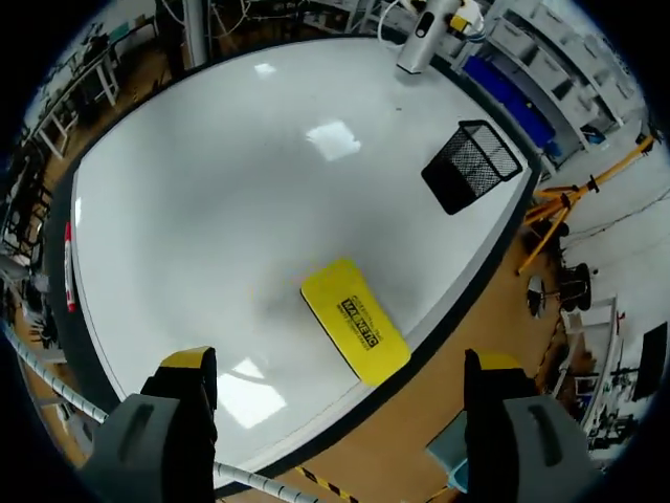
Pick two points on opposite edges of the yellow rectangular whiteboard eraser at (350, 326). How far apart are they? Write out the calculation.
True span ≈ 5.0 cm
Endpoints: (331, 339), (381, 307)
Apparent span = √((381 - 331)² + (339 - 307)²) = 59 px
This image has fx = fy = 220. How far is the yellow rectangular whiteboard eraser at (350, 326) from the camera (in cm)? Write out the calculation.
Distance from the camera = focal length × true span / apparent span = 220 × 5.0 / 59 = 18.6 cm
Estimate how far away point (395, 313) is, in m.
0.209
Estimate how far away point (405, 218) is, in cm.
24.0
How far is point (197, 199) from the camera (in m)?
0.198
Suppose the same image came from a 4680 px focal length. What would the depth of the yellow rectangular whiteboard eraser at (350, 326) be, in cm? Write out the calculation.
Distance from the camera = focal length × true span / apparent span = 4680 × 5.0 / 59 = 396.6 cm
